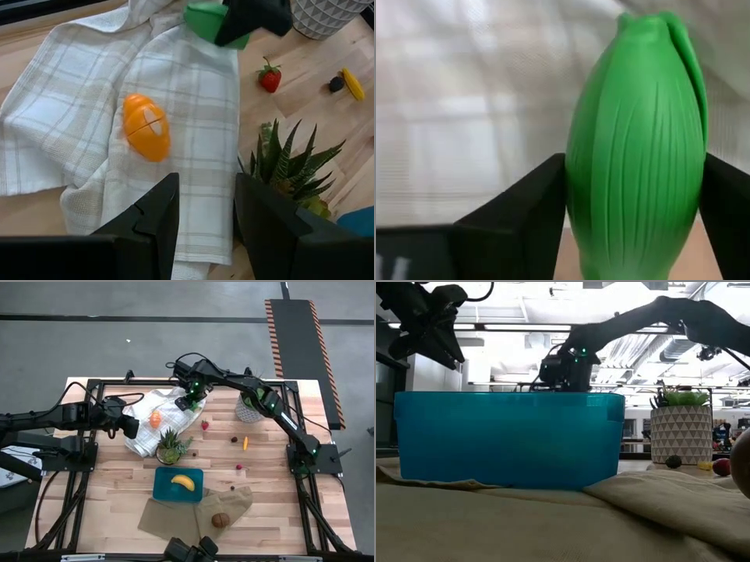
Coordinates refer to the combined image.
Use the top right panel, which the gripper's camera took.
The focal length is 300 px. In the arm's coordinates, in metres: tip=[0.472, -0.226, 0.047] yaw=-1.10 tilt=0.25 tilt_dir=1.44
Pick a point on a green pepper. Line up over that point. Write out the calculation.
Green pepper: pixel (637, 142)
Spot straight below the gripper: (635, 167)
Error right in the picture ≈ 0.004 m
Error up in the picture ≈ 0.019 m
Picture right, in the arm's axes = (cos(yaw), sin(yaw)) = (cos(-1.10), sin(-1.10)) = (0.454, -0.891)
Picture up, in the arm's axes = (-sin(yaw), cos(yaw)) = (0.891, 0.454)
Move = error right · picture right + error up · picture up = 0.004 · (0.454, -0.891) + 0.019 · (0.891, 0.454) = (0.019, 0.005) m
Goal = tip + move = (0.472, -0.226) + (0.019, 0.005) = (0.491, -0.221) m
Length of the move = √(0.019² + 0.005²) = 0.01965 m
Lined up already (within 0.02 m)? 0.01965 < 0.02, so yes
